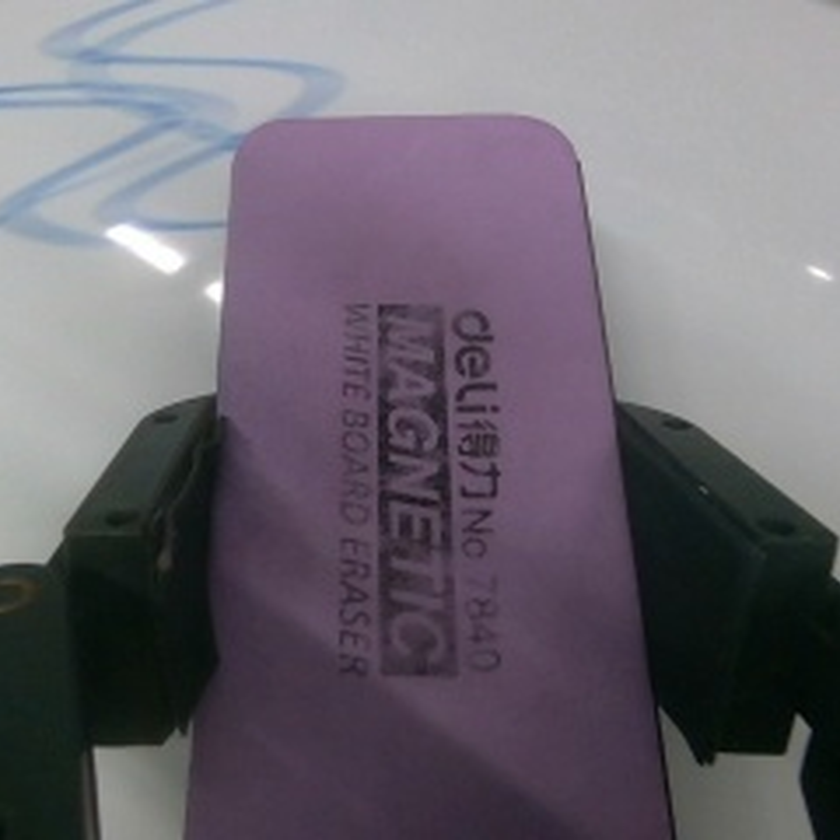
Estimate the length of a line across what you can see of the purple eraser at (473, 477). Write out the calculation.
Physical span ~ 4.5 cm
Opposite edges: (222, 477), (617, 477)
Span in the image = 617 - 222 = 395 px
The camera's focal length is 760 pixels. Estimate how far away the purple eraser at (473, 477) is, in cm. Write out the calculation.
Depth = focal length * physical span / span in the image = 760 * 4.5 / 395 = 8.7 cm
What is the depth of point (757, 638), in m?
0.068
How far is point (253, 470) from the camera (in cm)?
8.9
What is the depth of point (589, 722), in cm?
7.8
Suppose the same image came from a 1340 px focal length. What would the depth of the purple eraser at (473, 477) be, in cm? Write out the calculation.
Depth = focal length * physical span / span in the image = 1340 * 4.5 / 395 = 15.3 cm
